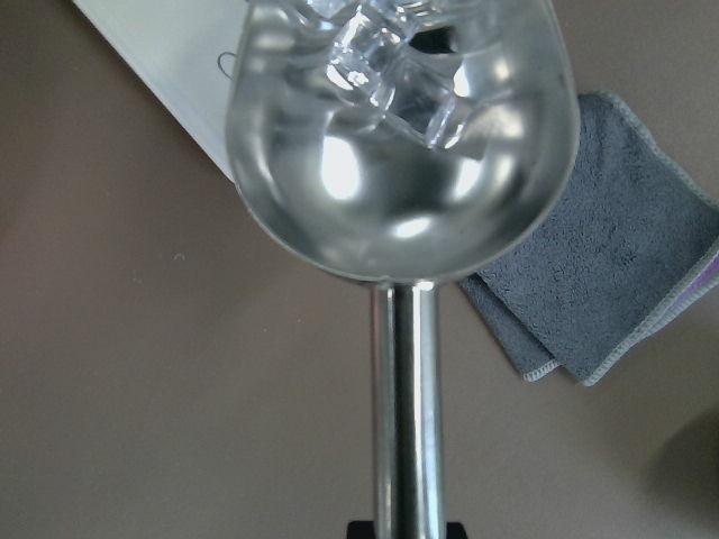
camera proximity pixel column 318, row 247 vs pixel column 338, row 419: pixel column 318, row 247
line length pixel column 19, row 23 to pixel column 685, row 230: 0.39 m
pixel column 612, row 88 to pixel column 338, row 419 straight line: 0.24 m
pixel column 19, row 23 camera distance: 0.29 m
